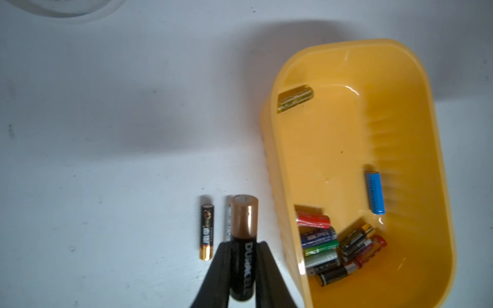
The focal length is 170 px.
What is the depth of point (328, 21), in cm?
21.7
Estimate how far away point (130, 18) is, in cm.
17.1
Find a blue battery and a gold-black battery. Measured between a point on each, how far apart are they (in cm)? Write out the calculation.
Blue battery: at (373, 183), depth: about 21.0 cm
Gold-black battery: at (208, 208), depth: about 17.3 cm
Offset across the image: about 19.5 cm
Depth offset = 21.0 - 17.3 = 3.7 cm
Distance = sqrt(offset across the image^2 + depth offset^2) = sqrt(19.5^2 + 3.7^2) = 19.8 cm
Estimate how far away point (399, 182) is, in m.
0.198
